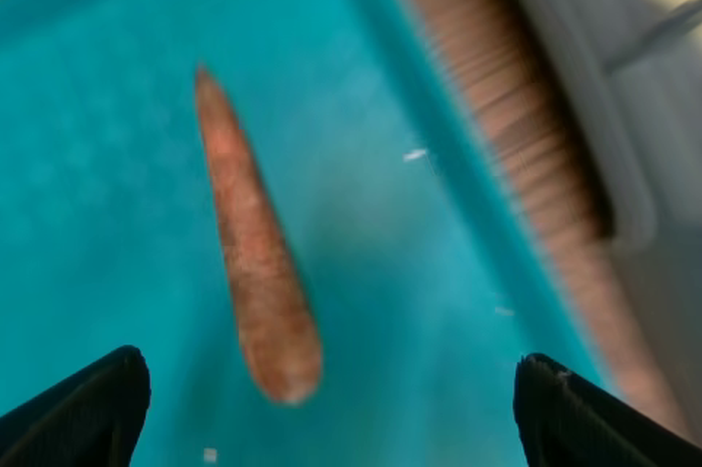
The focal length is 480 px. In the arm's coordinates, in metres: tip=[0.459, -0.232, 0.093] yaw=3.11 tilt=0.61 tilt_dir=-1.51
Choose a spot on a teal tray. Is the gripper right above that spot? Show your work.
Teal tray: pixel (45, 255)
Going straight down, the gripper lands at: (344, 329)
Gap right in the image: about -0.121 m
Gap up in the image: about 0.027 m
Image right, in the arm's axes = (cos(yaw), sin(yaw)) = (cos(3.11), sin(3.11)) = (-1.000, 0.032)
Image up, in the arm's axes = (-sin(yaw), cos(yaw)) = (-0.032, -1.000)
Move = gap right * image right + gap up * image up = -0.121 * (-1.000, 0.032) + 0.027 * (-0.032, -1.000) = (0.120, -0.031) m
Target = tip + move = (0.459, -0.232) + (0.120, -0.031) = (0.579, -0.263) m
Length of the move = sqrt(0.120^2 + (-0.031)^2) = 0.124 m
Lined up (within 0.02 m)? 0.124 >= 0.02, so no
